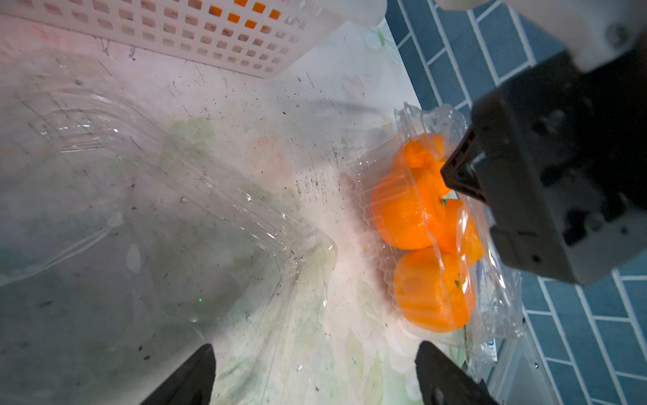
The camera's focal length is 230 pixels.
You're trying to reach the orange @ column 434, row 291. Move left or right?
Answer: right
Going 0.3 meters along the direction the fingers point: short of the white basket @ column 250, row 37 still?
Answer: No.
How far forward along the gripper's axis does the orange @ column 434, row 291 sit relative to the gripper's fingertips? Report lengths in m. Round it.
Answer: 0.08
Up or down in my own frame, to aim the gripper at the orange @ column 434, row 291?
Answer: down
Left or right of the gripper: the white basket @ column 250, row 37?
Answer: left
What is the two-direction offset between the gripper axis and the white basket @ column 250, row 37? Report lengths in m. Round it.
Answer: 0.05 to the left, 0.12 up
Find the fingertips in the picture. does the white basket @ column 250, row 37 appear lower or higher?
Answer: Higher.
